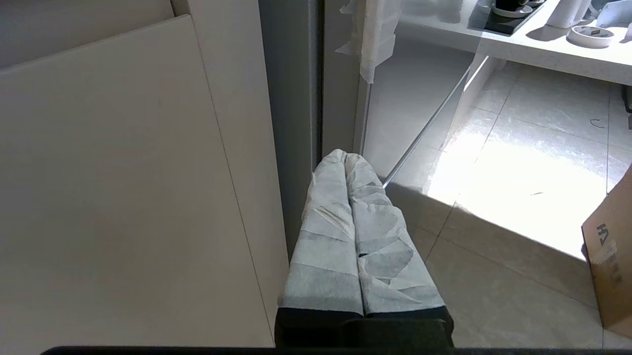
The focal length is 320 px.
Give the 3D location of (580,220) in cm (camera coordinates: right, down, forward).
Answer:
(115.2, 18.0, 140.5)

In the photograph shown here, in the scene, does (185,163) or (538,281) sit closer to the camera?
(185,163)

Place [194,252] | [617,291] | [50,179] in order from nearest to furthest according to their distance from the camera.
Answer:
[50,179]
[194,252]
[617,291]

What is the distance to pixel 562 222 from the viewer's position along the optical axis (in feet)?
4.580

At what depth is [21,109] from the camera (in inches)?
8.50

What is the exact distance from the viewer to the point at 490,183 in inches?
57.07

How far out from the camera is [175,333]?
0.471m

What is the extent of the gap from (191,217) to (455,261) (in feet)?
3.769

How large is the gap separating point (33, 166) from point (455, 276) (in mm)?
1275

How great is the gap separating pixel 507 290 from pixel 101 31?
1376 mm

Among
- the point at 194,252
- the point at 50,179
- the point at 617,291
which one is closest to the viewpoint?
the point at 50,179

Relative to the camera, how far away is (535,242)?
4.233 ft

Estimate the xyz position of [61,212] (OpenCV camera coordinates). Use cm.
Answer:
(-22.1, 2.8, 27.2)

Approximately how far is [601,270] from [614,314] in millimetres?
171

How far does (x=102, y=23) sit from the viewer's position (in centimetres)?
22.8

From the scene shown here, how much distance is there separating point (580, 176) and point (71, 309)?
6.237 ft

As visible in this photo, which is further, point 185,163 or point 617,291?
point 617,291

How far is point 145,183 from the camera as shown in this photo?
303 mm

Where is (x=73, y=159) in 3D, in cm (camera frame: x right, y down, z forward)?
(-19.5, -1.6, 25.1)

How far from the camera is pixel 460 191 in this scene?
4.752 feet

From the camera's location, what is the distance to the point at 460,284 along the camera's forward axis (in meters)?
1.193

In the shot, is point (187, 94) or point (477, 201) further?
point (477, 201)

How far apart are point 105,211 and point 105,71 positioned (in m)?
0.130
